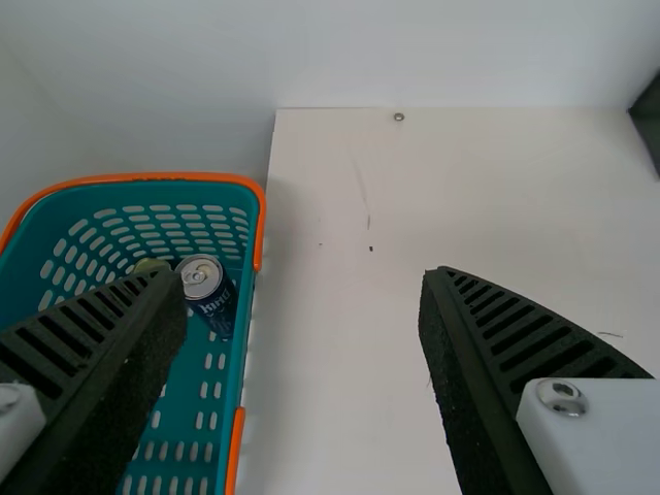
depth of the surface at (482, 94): 535mm
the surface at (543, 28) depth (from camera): 456mm
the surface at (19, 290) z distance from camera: 406mm
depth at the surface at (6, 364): 78mm
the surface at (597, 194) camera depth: 479mm
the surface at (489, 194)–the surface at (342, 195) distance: 177mm
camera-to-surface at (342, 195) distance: 491mm
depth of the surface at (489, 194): 485mm
